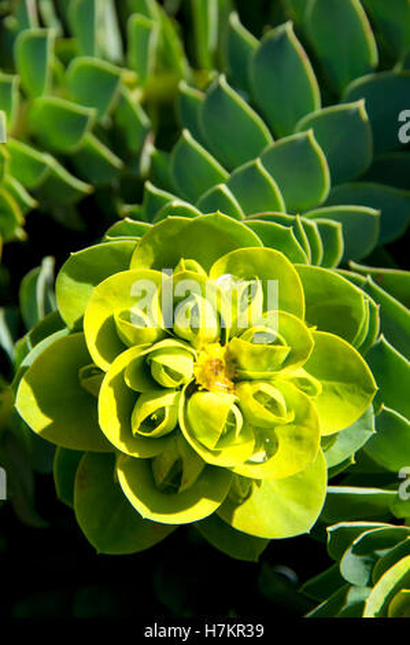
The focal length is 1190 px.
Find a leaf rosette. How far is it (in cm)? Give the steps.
Location: (198, 384)
Endpoints: (30, 426), (362, 341)
Span in pixels = sqrt((362 - 30)^2 + (426 - 341)^2) = 343 px
Actual span: about 6.8 cm
Distance = focal length * actual span / span in pixels = 1190 * 6.8 / 343 = 23.6 cm
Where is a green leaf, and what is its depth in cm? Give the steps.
Location: (191, 240)
Endpoints: (135, 251), (251, 231)
Span in pixels = sqrt((251 - 135)^2 + (251 - 231)^2) = 118 px
Actual span: about 2.4 cm
Distance = focal length * actual span / span in pixels = 1190 * 2.4 / 118 = 24.2 cm
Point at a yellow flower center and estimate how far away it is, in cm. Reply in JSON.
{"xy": [214, 369], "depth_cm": 23.3}
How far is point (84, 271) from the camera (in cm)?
24.4
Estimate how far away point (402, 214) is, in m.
0.28
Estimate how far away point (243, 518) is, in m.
0.24
